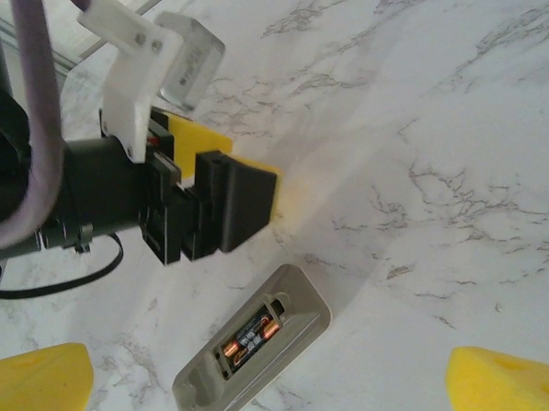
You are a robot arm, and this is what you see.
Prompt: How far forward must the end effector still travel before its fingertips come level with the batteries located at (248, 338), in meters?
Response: That'd be 0.104 m.

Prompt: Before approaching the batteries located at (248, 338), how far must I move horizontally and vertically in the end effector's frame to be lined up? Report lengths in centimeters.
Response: Go 1.3 cm left and 8.7 cm down.

